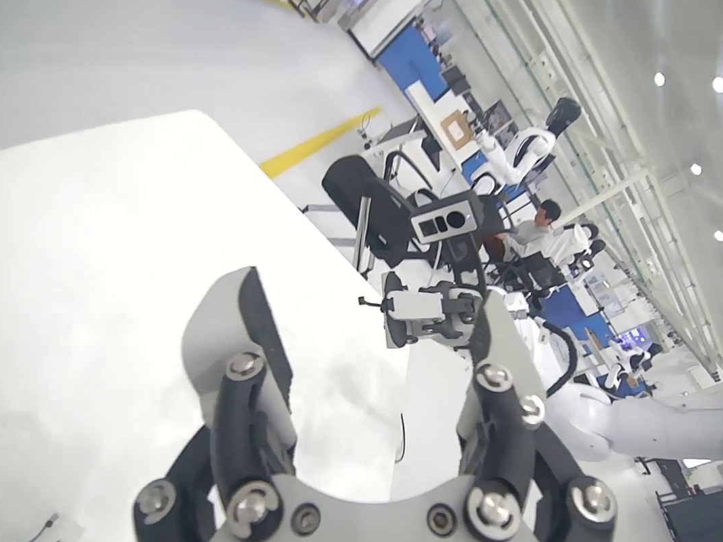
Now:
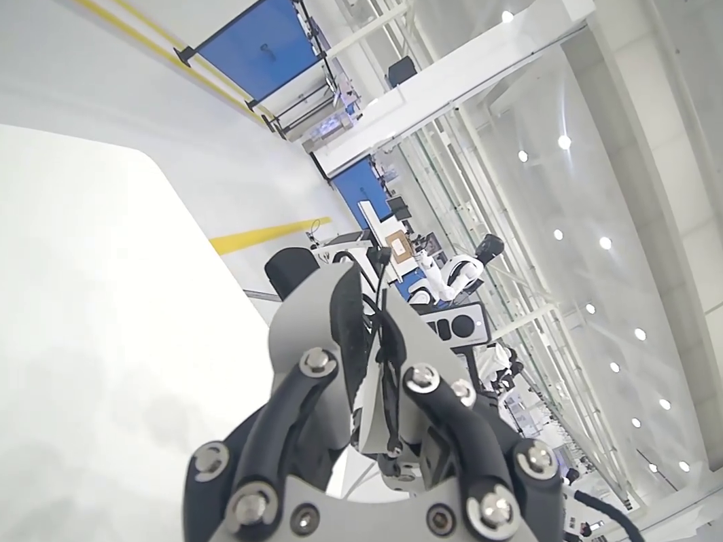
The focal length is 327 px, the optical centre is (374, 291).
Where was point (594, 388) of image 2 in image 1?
[692, 259]
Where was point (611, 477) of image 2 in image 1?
[702, 351]
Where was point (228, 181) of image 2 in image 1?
[270, 91]
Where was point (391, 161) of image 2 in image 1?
[443, 18]
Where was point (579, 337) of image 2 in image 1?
[678, 205]
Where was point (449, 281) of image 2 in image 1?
[515, 162]
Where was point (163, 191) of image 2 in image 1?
[216, 144]
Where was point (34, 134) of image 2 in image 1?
[110, 129]
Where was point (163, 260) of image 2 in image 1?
[232, 209]
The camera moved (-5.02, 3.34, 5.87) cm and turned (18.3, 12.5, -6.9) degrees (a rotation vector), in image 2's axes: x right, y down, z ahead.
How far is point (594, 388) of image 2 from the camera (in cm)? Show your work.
Match in image 1: (692, 259)
Lens distortion: too large to triangulate
Estimated depth ≈ 531.7 cm
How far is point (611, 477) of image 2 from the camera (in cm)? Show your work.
Match in image 1: (702, 351)
Lens distortion: too large to triangulate
Estimated depth ≈ 518.1 cm
